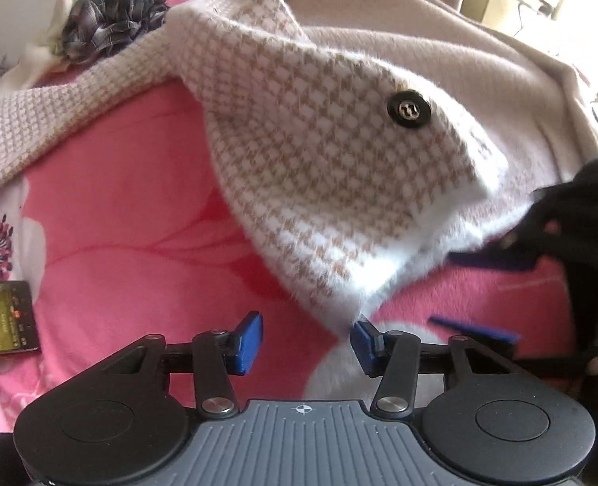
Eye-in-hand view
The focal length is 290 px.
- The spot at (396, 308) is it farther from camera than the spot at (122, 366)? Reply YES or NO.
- YES.
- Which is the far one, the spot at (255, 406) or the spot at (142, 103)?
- The spot at (142, 103) is the more distant one.
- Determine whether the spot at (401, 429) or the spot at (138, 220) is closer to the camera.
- It's the spot at (401, 429).
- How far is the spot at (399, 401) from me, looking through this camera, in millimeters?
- 64 millimeters, roughly.
